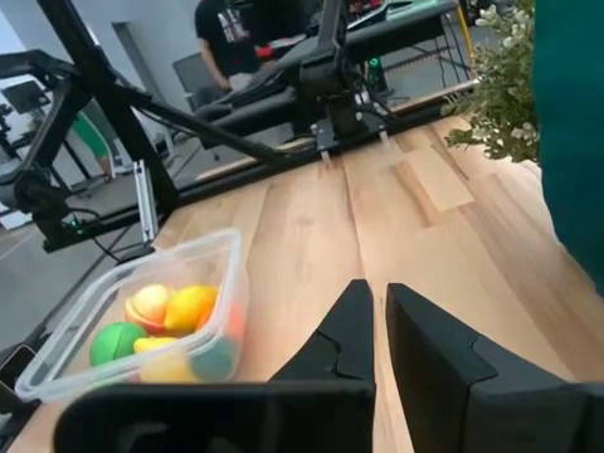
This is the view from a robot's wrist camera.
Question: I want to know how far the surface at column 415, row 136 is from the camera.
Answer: About 666mm

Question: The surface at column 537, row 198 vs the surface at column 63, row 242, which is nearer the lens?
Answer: The surface at column 537, row 198

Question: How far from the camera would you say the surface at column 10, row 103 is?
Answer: About 4119mm

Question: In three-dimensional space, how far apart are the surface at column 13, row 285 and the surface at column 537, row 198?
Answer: About 3823mm

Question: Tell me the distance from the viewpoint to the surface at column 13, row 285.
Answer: About 3278mm

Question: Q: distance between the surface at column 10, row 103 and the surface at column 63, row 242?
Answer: About 4213mm

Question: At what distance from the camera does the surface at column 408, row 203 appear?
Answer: About 478mm

